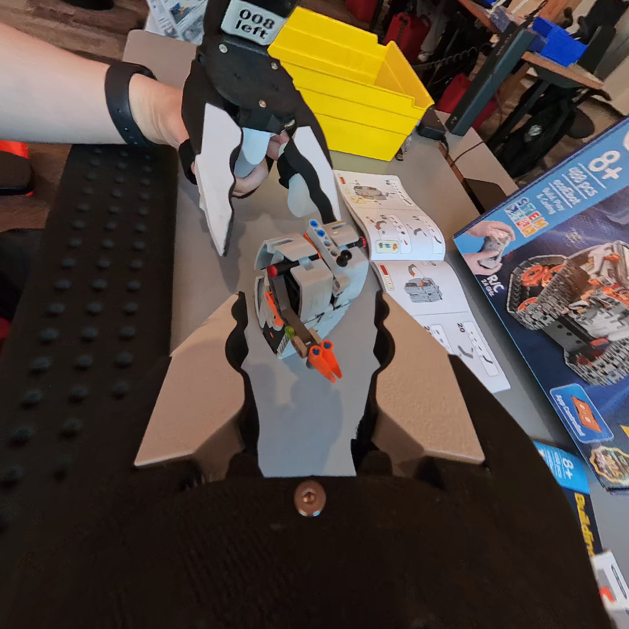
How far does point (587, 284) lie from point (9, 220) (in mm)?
1557

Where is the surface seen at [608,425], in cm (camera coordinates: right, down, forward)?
(28.1, 10.6, 25.2)

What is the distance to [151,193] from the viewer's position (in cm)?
27.1

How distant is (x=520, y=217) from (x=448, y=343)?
0.178 m

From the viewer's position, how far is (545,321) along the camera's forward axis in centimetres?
29.5

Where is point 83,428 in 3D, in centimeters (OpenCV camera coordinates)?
(-14.7, 7.2, 16.8)

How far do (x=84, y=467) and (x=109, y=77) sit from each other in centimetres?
32.6

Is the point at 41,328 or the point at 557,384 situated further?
the point at 557,384

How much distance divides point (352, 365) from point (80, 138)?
1.159ft

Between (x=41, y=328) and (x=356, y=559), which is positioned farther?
(x=41, y=328)

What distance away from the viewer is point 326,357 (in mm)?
149

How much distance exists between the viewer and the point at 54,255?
215 mm

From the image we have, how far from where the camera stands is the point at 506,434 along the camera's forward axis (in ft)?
0.214

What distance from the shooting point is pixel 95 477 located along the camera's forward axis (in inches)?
2.24

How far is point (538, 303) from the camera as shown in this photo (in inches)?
11.83

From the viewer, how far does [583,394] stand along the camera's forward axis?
0.267 m

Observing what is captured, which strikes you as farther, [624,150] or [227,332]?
[624,150]
